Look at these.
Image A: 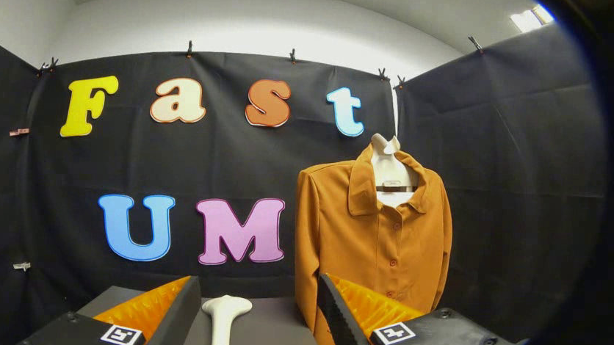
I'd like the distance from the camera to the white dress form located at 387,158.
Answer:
Maybe 0.524 m.
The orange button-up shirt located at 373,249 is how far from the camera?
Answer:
That's 0.463 m.
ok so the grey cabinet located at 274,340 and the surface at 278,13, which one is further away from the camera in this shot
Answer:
My answer is the surface at 278,13.
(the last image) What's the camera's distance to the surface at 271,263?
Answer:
It's roughly 0.905 m from the lens.
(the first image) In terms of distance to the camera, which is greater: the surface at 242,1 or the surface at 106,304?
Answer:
The surface at 242,1, I'd say.
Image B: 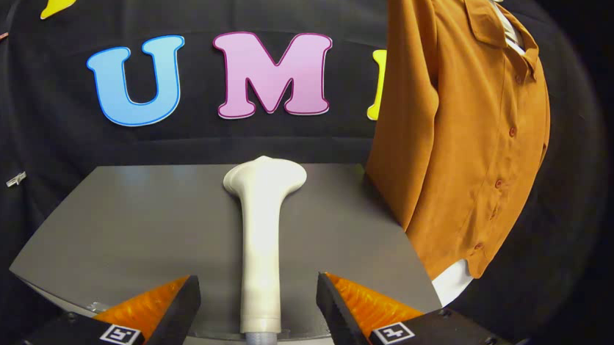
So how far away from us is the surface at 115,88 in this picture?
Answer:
It's about 0.488 m away.
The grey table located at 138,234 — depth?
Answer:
It's about 0.234 m away.
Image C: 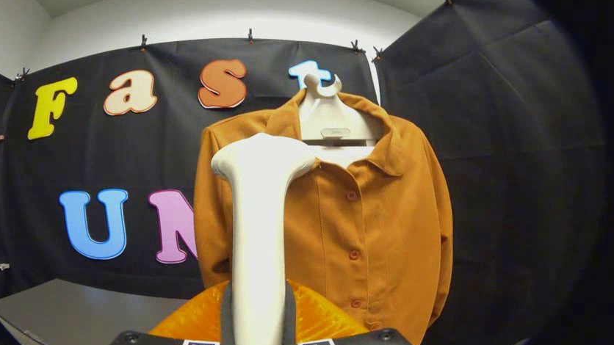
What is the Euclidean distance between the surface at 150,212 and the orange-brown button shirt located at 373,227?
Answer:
Best guess: 0.721 m.
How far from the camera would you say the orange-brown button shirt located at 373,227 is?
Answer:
Somewhere near 0.343 m.
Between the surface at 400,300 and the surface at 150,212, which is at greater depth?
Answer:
The surface at 150,212 is more distant.
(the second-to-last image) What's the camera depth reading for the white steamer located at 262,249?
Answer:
It's about 0.213 m away.
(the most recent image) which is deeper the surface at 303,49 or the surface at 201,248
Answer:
The farther one is the surface at 303,49.
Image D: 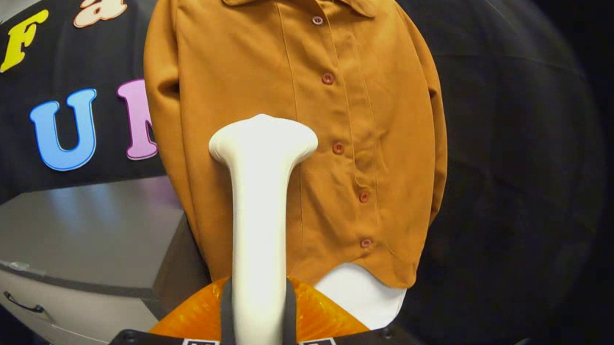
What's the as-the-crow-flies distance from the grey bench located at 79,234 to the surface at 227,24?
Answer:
Looks like 0.355 m.
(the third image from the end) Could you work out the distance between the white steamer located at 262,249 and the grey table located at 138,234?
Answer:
About 0.164 m apart.
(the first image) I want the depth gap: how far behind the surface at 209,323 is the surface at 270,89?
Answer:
0.601 m farther.
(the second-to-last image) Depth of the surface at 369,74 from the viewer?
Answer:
1.184 m.
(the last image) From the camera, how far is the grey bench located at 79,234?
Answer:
0.181 m.
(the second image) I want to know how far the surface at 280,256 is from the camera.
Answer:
0.241 m from the camera.
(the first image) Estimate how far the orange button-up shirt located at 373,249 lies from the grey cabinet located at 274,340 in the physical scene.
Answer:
Roughly 0.294 m in a straight line.
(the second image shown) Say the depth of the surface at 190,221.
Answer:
Close to 0.269 m.
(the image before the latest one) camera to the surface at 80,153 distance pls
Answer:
Close to 0.587 m.
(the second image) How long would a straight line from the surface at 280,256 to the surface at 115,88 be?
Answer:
Straight line: 0.688 m.
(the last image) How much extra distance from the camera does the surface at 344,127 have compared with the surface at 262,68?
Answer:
It's 0.040 m farther away.
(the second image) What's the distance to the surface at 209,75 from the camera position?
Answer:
Looks like 0.591 m.
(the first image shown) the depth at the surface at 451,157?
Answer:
It's about 0.967 m away.
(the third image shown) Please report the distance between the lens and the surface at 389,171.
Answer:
Depth: 0.364 m.
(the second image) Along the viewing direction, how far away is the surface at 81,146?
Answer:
About 0.517 m from the camera.
